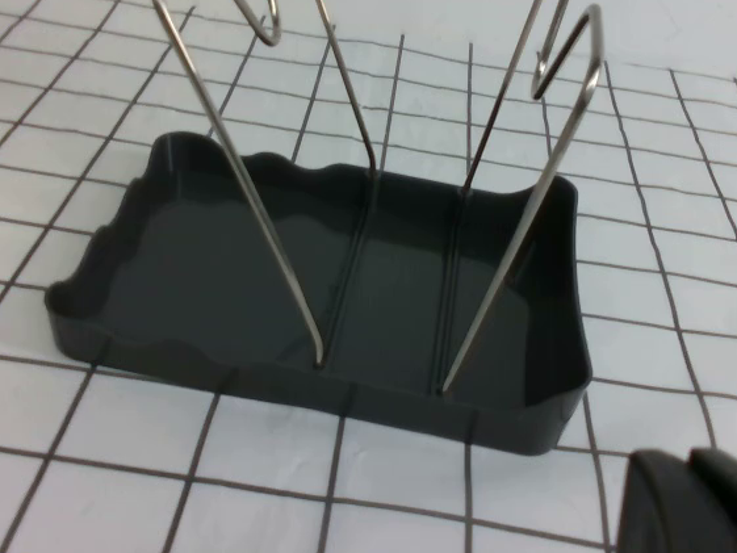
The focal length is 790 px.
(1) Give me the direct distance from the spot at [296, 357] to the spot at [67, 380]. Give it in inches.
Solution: Close to 3.7 inches.
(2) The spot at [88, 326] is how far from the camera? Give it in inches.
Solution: Its depth is about 12.5 inches.
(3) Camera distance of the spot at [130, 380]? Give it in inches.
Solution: Somewhere near 12.9 inches.
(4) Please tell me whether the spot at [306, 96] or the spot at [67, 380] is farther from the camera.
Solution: The spot at [306, 96] lies farther out.
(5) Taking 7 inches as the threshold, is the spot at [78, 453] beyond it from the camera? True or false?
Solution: True
